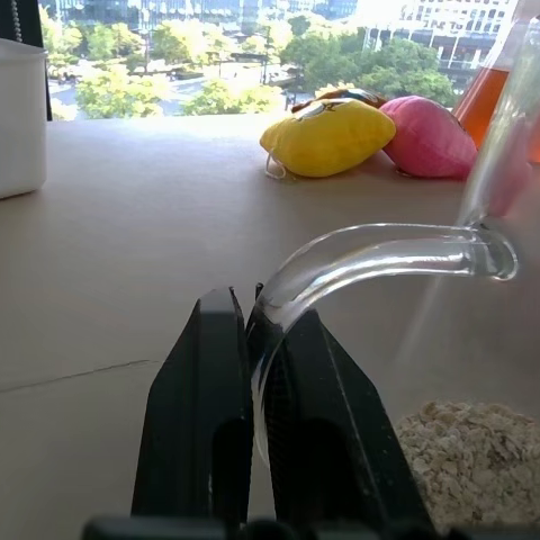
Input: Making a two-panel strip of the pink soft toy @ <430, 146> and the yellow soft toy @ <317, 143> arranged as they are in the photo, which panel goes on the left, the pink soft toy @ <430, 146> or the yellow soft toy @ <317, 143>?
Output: the yellow soft toy
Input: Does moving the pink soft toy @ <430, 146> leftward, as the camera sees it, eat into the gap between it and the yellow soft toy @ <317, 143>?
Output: yes
